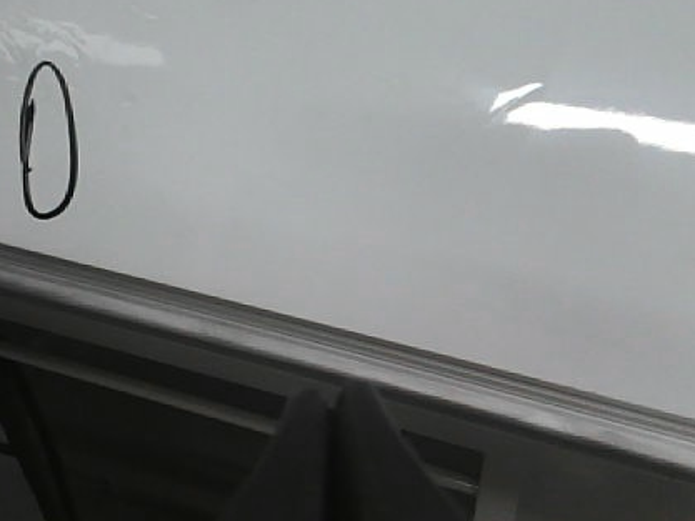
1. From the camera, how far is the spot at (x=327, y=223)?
about 0.327 meters
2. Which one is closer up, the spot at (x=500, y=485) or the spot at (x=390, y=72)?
the spot at (x=390, y=72)
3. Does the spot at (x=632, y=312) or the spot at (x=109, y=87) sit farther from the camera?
the spot at (x=109, y=87)
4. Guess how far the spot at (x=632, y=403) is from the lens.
about 0.307 meters
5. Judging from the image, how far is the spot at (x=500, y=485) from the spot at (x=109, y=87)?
about 0.259 meters
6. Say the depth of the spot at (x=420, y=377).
about 0.325 meters
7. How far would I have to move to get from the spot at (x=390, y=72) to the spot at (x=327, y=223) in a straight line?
about 0.065 meters
